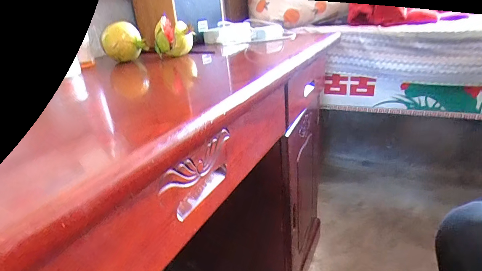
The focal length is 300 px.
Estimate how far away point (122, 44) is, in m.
0.556
